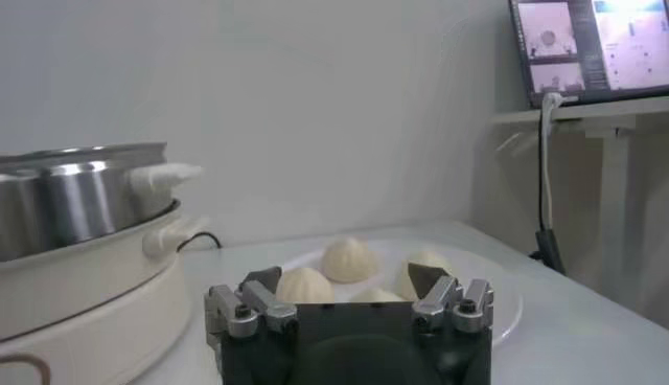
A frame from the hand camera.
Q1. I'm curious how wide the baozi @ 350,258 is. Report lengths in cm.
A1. Approx. 8.6 centimeters

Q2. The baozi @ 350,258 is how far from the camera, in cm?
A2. Approx. 50.8 centimeters

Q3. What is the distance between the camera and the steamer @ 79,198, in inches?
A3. Approx. 11.5 inches

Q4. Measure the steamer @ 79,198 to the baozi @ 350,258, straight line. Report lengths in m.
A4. Approx. 0.334 meters

